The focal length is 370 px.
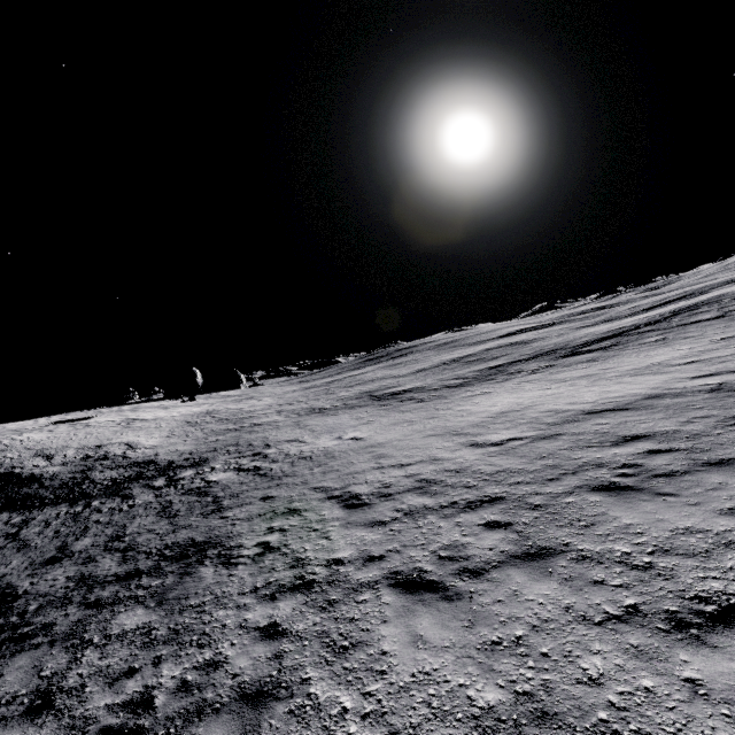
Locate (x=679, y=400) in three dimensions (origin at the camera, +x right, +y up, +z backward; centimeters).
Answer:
(909, -95, -1072)

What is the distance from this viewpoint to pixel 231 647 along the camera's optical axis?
553 cm

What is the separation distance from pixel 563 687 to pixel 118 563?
11.6 metres

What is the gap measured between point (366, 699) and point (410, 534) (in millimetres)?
3399

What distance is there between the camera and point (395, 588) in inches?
226

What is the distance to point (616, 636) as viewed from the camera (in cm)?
387

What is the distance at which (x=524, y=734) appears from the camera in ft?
10.5

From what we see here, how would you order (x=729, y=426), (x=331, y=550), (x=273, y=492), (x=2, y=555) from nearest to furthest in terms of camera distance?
(x=331, y=550) < (x=729, y=426) < (x=273, y=492) < (x=2, y=555)

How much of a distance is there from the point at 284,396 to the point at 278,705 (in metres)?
50.7

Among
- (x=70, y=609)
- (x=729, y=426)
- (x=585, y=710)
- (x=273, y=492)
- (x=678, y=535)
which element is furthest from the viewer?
(x=273, y=492)

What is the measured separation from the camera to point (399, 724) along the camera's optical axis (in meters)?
3.62

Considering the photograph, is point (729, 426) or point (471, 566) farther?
point (729, 426)

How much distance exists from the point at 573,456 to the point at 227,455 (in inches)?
723

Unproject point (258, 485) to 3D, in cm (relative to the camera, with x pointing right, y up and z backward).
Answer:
(-423, -458, -1431)

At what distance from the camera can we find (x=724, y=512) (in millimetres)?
5293

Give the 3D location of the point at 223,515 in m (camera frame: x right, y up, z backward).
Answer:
(-4.69, -4.80, -11.95)

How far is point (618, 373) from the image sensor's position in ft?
54.4

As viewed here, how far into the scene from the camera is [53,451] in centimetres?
3077

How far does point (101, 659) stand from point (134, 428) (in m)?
37.1

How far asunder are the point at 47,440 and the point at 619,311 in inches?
2614

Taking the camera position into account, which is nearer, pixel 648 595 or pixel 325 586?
pixel 648 595

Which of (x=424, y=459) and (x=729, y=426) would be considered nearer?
(x=729, y=426)

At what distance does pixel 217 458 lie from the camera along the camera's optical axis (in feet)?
69.3
